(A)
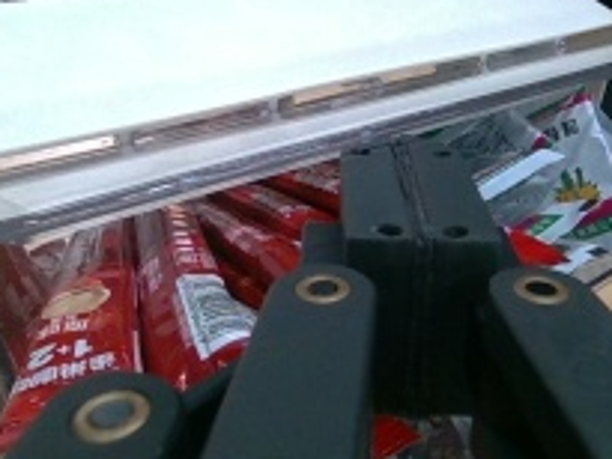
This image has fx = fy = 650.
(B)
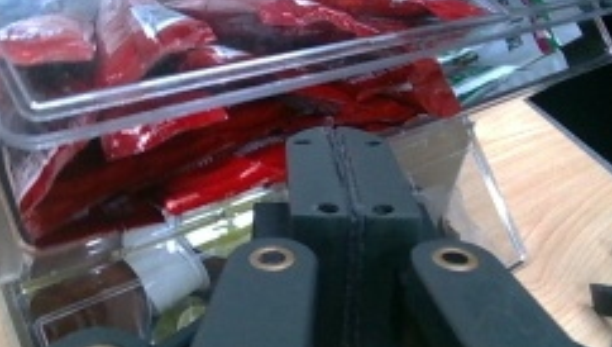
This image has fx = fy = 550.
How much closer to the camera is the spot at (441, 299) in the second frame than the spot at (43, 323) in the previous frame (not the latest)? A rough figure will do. 0.08 metres
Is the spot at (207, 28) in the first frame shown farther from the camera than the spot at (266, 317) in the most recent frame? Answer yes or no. yes
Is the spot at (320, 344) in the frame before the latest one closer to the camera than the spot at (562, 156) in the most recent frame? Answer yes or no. yes
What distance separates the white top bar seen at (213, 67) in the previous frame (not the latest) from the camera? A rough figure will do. approx. 0.19 metres
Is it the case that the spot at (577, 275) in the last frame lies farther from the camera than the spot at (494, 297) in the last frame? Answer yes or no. yes
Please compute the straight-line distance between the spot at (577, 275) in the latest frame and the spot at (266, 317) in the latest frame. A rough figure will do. approx. 0.45 metres
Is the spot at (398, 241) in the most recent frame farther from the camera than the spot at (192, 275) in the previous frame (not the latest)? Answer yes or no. no
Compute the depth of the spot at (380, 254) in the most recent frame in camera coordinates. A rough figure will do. approx. 0.09 metres
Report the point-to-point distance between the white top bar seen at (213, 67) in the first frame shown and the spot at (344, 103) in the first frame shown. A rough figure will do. approx. 0.04 metres
